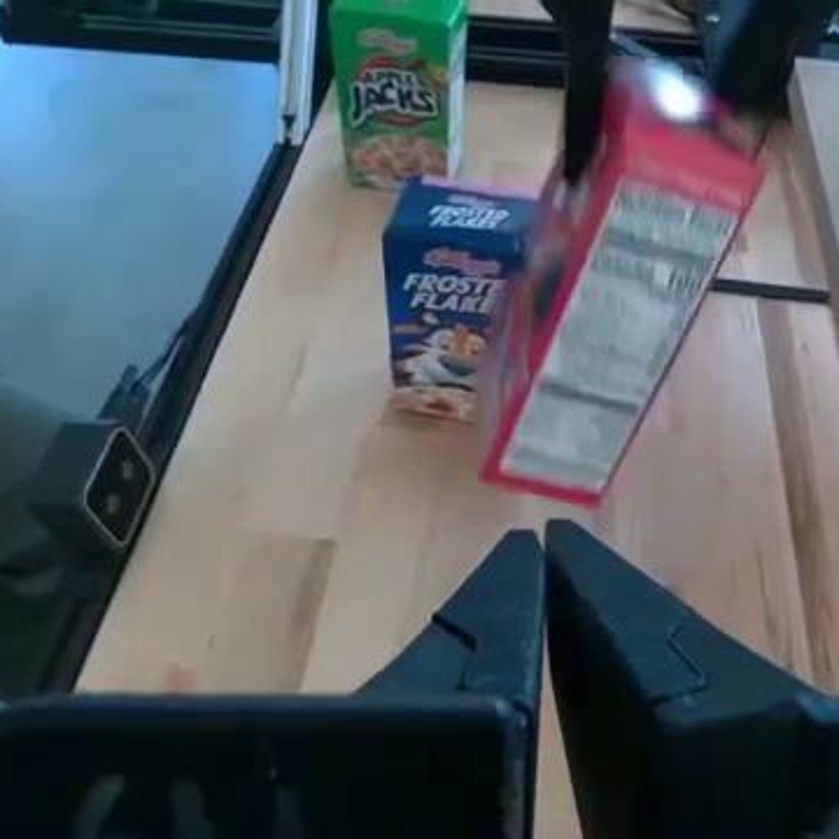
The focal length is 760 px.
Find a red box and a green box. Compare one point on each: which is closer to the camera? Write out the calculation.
Red box: at (632, 231), depth ~ 21.5 cm
Green box: at (395, 36), depth ~ 44.1 cm
Depths: 21.5 < 44.1
Closer: red box
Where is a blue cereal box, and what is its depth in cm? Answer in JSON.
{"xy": [455, 229], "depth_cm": 31.4}
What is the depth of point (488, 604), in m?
0.076
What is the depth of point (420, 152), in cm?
49.6
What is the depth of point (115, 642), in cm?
33.0
